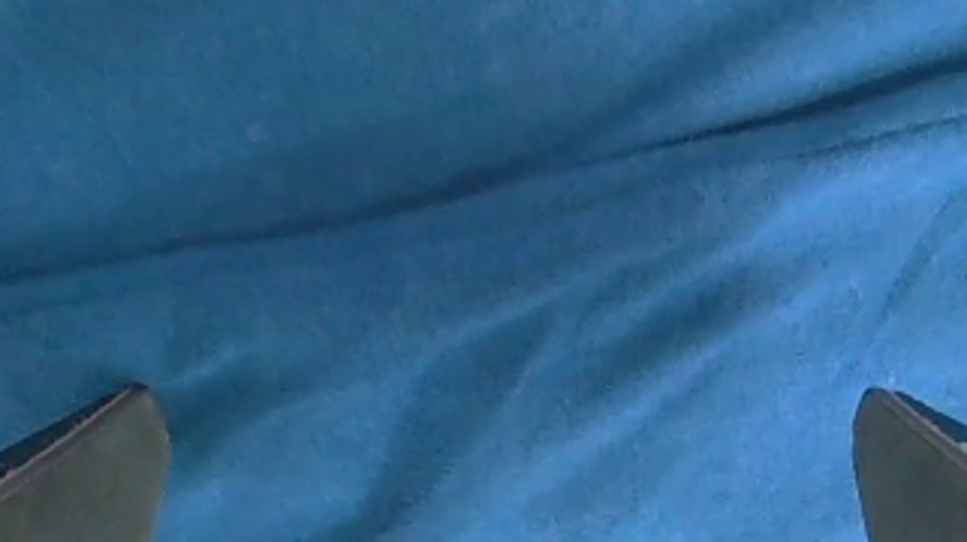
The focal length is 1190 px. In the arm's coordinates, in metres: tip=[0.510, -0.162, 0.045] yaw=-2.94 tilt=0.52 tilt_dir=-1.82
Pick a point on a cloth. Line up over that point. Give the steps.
Cloth: pixel (504, 22)
Spot straight below the gripper: (463, 366)
Offset right in the image ≈ 0.006 m
Offset up in the image ≈ 0.047 m
Image right, in the arm's axes = (cos(yaw), sin(yaw)) = (cos(-2.94), sin(-2.94)) = (-0.980, -0.200)
Image up, in the arm's axes = (-sin(yaw), cos(yaw)) = (0.200, -0.980)
Move = offset right · image right + offset up · image up = 0.006 · (-0.980, -0.200) + 0.047 · (0.200, -0.980) = (0.004, -0.047) m
Target = tip + move = (0.510, -0.162) + (0.004, -0.047) = (0.514, -0.209) m
Distance to move = √(0.004² + (-0.047)²) = 0.047 m
Lined up before moving (within 0.02 m)? 0.047 ≥ 0.02, so no
